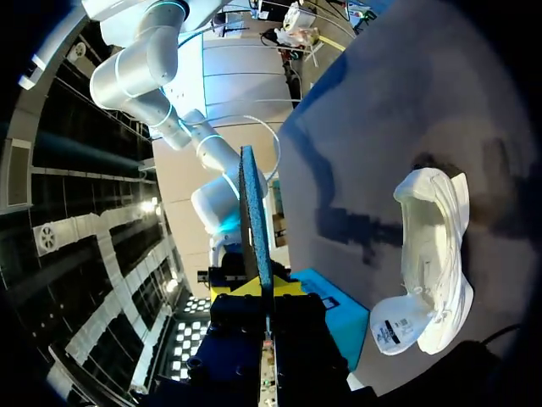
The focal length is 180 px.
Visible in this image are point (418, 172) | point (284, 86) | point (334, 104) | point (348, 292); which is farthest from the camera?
point (284, 86)

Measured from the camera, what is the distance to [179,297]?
22.560ft

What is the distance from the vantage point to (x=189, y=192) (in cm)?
201.4

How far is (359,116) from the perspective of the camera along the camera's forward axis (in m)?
0.316

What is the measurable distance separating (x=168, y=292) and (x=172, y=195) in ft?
22.962

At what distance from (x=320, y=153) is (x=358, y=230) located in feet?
0.833

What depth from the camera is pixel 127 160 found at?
4.679 m

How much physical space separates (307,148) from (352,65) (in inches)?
13.20

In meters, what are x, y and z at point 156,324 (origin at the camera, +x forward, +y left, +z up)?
(5.044, 4.606, -4.738)

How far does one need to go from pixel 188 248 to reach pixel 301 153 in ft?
7.034

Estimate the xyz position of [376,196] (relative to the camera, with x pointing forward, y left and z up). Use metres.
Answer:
(0.322, -0.220, 0.024)

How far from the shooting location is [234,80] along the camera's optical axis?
1876mm

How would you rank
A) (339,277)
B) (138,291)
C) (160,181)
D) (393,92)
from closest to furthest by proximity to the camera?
1. (393,92)
2. (339,277)
3. (160,181)
4. (138,291)

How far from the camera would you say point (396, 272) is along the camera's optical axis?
0.900 feet

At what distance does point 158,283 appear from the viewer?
607.8 cm

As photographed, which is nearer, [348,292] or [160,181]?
[348,292]

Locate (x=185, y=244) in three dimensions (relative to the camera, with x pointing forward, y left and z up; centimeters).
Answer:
(220.2, 112.8, -49.7)

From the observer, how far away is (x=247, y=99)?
195.8 cm

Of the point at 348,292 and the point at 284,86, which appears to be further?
the point at 284,86

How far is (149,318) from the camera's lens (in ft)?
15.724

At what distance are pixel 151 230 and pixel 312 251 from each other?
780.9 centimetres

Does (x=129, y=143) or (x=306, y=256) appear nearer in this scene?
(x=306, y=256)

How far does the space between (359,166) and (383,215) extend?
0.399ft
